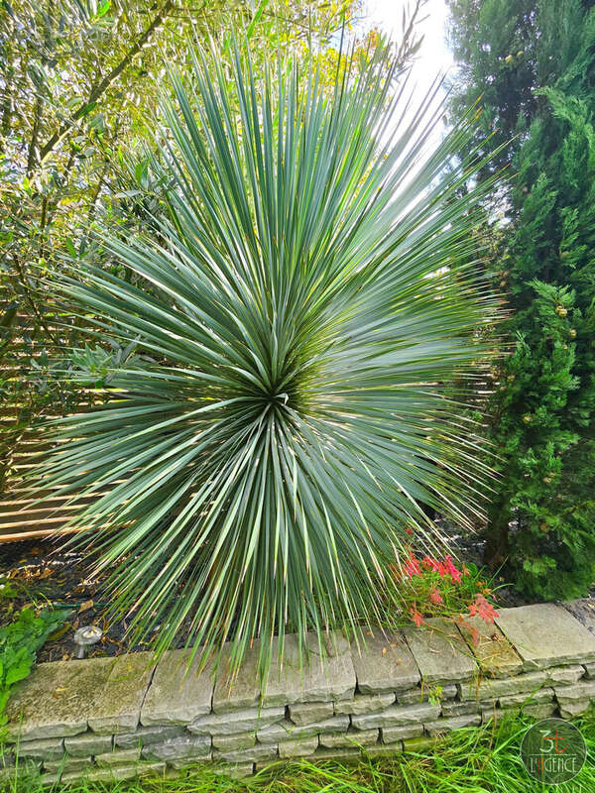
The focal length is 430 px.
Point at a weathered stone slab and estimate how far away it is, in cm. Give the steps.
Pixel: (519, 683)
Opposite edges: (459, 694), (582, 672)
Span in the image = √((582 - 459)² + (694 - 672)²) = 125 px
Physical span ≈ 27.7 cm
Depth = focal length × physical span / span in the image = 430 × 27.7 / 125 = 95.3 cm
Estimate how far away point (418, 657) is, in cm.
93.9
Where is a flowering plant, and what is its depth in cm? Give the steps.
Pixel: (443, 590)
Opposite edges: (392, 572), (497, 612)
Span in the image = √((497 - 392)² + (612 - 572)²) = 112 px
Physical span ≈ 27.8 cm
Depth = focal length × physical span / span in the image = 430 × 27.8 / 112 = 106.7 cm
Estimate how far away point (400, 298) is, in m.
0.998
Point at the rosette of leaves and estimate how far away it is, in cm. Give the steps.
Pixel: (280, 358)
Opposite edges: (215, 645), (344, 60)
Span in the image = √((344 - 215)² + (645 - 60)²) = 599 px
Physical span ≈ 131.1 cm
Depth = focal length × physical span / span in the image = 430 × 131.1 / 599 = 94.1 cm
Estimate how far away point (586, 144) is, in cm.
105.6
